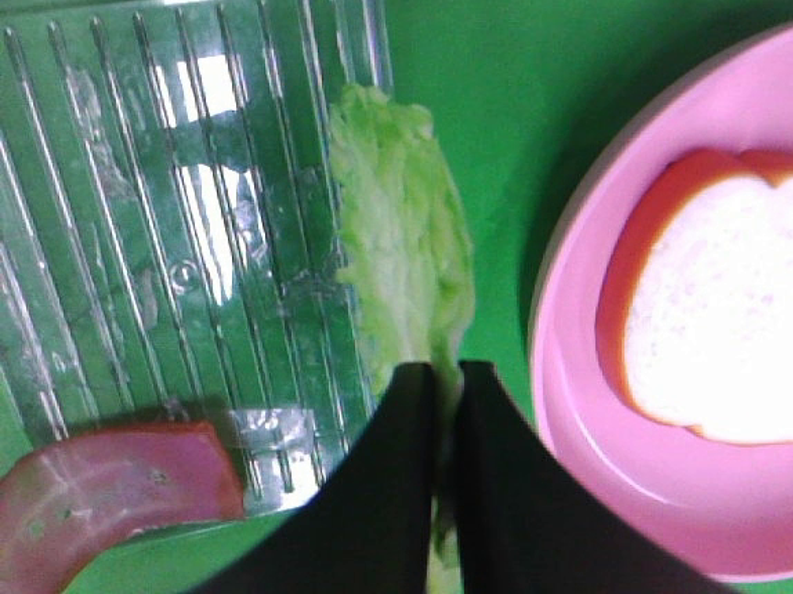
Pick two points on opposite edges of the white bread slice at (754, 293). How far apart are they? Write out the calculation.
Real size ≈ 10.1 cm
Endpoints: (732, 441), (775, 154)
Size in the image = √((775 − 732)² + (441 − 154)²) = 290 px
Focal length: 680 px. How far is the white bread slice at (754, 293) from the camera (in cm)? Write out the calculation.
Distance = focal length × real size / size in the image = 680 × 10.1 / 290 = 23.7 cm
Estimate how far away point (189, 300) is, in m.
0.215
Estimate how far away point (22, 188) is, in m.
0.196
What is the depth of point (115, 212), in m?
0.202
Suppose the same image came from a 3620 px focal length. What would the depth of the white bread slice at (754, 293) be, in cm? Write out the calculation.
Distance = focal length × real size / size in the image = 3620 × 10.1 / 290 = 126.1 cm
